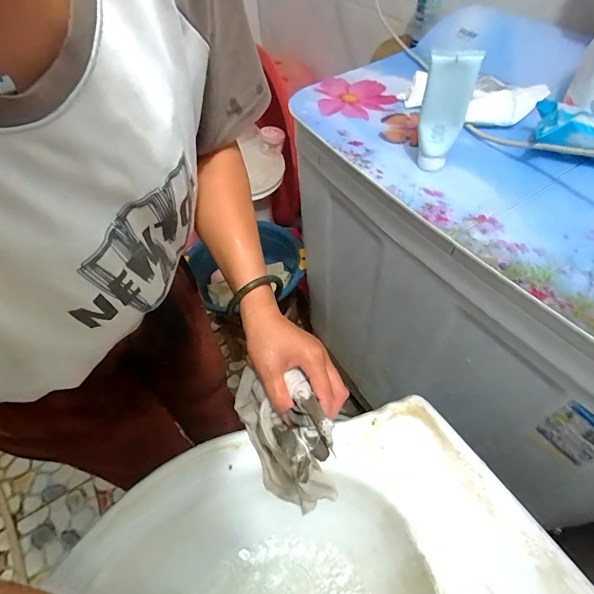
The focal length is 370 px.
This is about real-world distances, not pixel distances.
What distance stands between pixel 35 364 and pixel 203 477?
0.26 m

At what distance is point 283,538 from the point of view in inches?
18.60

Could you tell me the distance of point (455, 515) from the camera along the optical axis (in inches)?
15.63

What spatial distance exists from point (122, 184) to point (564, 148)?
0.54 metres

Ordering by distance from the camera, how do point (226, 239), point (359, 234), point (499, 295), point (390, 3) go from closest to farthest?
point (226, 239) < point (499, 295) < point (359, 234) < point (390, 3)

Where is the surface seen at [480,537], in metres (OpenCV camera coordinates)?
(0.190, 0.247, 0.382)

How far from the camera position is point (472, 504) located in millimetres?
401

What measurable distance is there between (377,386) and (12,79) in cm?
84.0

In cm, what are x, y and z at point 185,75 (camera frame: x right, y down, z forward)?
(-8.4, -16.7, 28.0)

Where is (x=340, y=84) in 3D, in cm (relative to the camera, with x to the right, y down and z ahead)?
(8.6, -41.9, 73.0)

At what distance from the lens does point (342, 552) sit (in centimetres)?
45.2

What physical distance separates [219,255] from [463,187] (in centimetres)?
35.1

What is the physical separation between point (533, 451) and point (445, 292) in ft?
0.89

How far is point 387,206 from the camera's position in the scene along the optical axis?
1.790 feet

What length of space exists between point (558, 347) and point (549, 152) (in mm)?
286

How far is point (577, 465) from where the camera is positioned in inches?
19.20

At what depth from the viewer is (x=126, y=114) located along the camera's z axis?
23.3 cm

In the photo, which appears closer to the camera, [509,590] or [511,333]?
[509,590]

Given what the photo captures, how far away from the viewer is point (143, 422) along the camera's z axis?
682 millimetres

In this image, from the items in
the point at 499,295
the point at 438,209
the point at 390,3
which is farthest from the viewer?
the point at 390,3

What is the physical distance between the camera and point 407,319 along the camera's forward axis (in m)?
0.66

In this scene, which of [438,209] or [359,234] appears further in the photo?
[359,234]

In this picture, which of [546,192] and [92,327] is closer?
[92,327]
